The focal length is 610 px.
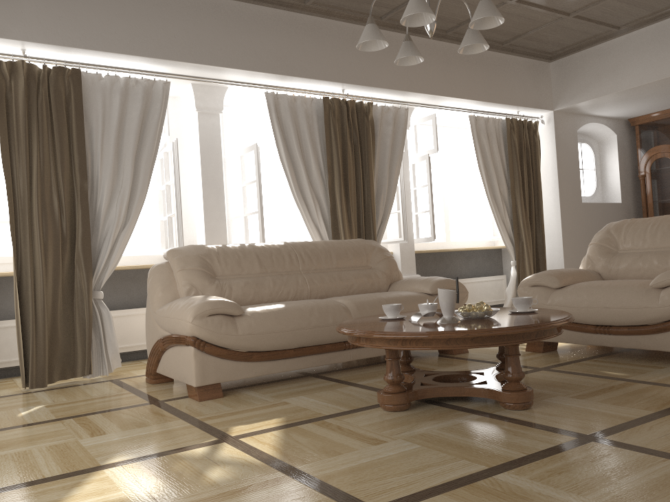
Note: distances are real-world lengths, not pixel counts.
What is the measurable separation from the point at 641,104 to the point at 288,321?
215 inches

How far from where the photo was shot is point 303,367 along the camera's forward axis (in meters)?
3.68

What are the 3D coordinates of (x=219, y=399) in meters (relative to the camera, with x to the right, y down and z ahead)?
(-0.63, 0.82, 3.34)

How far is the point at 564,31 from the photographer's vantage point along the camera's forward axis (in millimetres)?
6184

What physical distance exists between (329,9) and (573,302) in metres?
3.15

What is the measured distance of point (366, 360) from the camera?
437 cm

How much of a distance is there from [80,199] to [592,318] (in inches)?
138

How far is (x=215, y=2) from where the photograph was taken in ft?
15.7

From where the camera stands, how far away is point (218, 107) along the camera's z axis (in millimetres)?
5289

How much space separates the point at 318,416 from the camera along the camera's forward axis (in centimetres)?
282

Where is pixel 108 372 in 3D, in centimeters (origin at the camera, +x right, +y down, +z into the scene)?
(-162, 87, 433)

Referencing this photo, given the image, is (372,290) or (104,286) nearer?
(372,290)

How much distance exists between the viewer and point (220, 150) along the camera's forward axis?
5305 millimetres

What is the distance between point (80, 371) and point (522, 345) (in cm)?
322

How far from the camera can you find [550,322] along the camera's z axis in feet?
8.68

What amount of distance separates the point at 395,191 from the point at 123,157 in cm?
255

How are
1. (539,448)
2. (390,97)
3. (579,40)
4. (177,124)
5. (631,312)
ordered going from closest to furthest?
(539,448), (631,312), (177,124), (390,97), (579,40)

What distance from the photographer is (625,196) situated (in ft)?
25.2

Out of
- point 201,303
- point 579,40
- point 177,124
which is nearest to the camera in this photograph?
point 201,303

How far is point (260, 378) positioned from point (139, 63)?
2.52 meters

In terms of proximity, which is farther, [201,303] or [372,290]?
[372,290]

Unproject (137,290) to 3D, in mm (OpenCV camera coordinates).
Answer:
(-1690, 336, 5210)

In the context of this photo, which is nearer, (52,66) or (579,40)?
(52,66)
